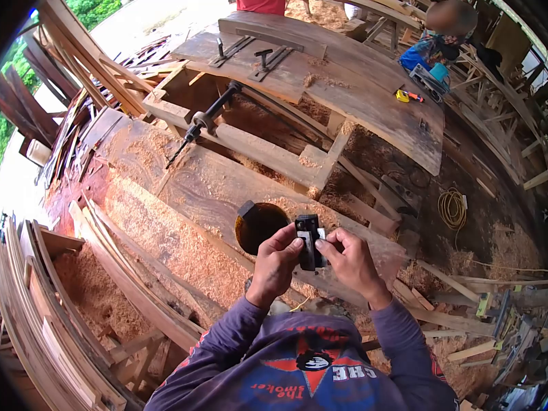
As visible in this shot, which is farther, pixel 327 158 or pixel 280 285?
pixel 327 158

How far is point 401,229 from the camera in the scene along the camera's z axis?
1.09 meters

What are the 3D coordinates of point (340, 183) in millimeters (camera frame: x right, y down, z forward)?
(491, -165, 1512)

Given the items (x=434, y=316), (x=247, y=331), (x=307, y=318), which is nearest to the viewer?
(x=247, y=331)

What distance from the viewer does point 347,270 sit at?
1.056 ft

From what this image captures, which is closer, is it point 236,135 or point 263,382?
point 263,382

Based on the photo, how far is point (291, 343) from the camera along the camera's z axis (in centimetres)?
36.3

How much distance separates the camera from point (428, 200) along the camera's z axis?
5.136 ft

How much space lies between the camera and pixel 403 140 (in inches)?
30.52

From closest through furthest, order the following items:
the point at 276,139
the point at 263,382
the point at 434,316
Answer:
the point at 263,382
the point at 434,316
the point at 276,139

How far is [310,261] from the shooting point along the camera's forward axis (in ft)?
1.25

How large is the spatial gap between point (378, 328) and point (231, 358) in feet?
0.99

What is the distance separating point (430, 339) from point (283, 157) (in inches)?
70.31

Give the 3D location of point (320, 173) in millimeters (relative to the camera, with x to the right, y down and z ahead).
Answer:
(174, -120, 771)

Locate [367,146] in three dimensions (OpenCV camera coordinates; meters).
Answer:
(0.811, -0.519, 1.659)

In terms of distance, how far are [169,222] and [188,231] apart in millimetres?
200

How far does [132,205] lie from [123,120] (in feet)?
3.01

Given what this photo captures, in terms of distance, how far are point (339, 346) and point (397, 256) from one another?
1.597ft

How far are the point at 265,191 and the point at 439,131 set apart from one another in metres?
0.98

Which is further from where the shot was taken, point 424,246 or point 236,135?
point 424,246

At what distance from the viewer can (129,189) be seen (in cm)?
163.4

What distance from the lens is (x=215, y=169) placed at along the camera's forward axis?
827 millimetres

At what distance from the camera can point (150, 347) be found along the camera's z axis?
1052 millimetres
